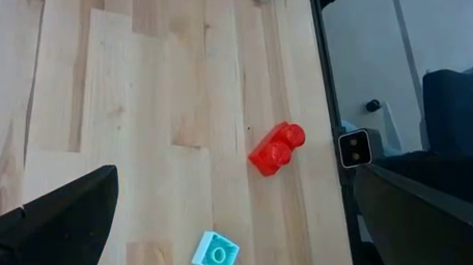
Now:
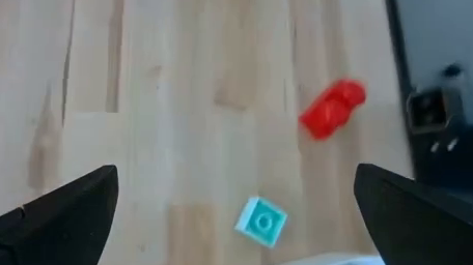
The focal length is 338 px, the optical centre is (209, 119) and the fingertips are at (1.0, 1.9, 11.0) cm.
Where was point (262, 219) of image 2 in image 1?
[217, 252]
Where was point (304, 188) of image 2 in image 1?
[253, 222]
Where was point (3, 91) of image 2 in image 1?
out of view
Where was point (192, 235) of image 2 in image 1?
out of view
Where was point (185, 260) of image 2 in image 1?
out of view
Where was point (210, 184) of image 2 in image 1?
[168, 221]
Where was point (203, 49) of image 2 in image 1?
[162, 91]
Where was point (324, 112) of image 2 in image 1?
[270, 151]
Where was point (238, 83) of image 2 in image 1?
[194, 124]
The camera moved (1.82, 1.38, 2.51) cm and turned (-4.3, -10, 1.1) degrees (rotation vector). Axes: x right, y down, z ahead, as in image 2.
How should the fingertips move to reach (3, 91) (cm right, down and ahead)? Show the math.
Same point in image 1: out of view, so can't triangulate
Depth ≈ 27.3 cm
Right of the camera ≈ -16.8 cm
Down from the camera ≈ -2.3 cm
Offset = (right, down, depth) - fingertips = (-16.8, -2.3, 27.3) - (1.0, 1.9, 11.0) = (-17.8, -4.2, 16.3) cm
Between the fingers? no
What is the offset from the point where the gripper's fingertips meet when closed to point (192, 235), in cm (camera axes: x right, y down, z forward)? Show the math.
Same point in image 1: out of view, so can't triangulate
Depth ≈ 29.0 cm
Right of the camera ≈ -1.4 cm
Down from the camera ≈ 10.1 cm
Offset = (right, down, depth) - fingertips = (-1.4, 10.1, 29.0) - (1.0, 1.9, 11.0) = (-2.4, 8.2, 18.0) cm
Between the fingers? no
